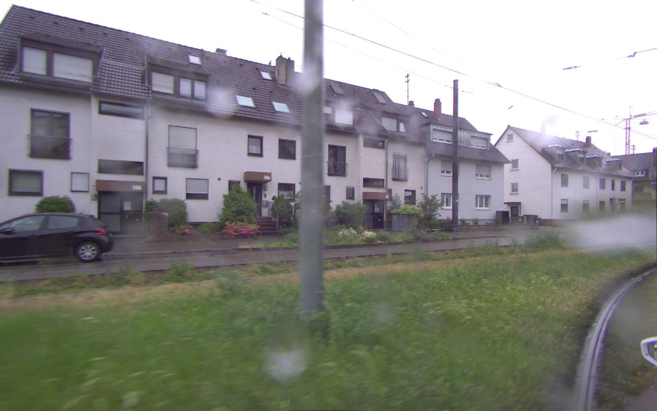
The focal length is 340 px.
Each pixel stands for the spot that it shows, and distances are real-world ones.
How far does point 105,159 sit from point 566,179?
44.7m

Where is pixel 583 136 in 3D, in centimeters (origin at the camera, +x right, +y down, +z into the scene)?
(3692, -999, 4925)

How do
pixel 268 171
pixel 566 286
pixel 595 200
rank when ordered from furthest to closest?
pixel 595 200 > pixel 268 171 > pixel 566 286

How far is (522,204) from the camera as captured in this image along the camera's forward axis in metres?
39.8

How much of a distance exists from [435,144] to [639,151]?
184 feet

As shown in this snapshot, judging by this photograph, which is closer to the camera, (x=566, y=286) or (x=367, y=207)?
(x=566, y=286)

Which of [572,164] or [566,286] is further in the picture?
[572,164]

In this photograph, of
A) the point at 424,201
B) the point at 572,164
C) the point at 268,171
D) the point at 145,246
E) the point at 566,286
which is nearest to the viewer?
the point at 566,286

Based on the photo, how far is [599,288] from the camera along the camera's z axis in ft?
20.8

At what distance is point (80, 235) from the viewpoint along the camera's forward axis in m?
10.1

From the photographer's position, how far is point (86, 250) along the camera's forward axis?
10.3 meters

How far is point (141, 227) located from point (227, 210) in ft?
13.9

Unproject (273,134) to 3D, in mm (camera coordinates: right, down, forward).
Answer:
(-3650, -4480, 21521)

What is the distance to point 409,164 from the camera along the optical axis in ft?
89.4

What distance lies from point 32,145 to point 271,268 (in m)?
14.8

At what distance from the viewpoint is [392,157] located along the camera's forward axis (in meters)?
26.9

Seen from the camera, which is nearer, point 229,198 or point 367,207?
point 229,198

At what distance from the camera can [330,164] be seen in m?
23.7

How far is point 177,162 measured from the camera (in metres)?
18.8

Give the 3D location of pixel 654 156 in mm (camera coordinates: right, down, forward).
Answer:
(54634, -8423, 56943)

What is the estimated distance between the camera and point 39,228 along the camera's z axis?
32.0 ft

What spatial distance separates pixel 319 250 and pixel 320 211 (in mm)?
445

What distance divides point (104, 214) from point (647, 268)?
2090 centimetres
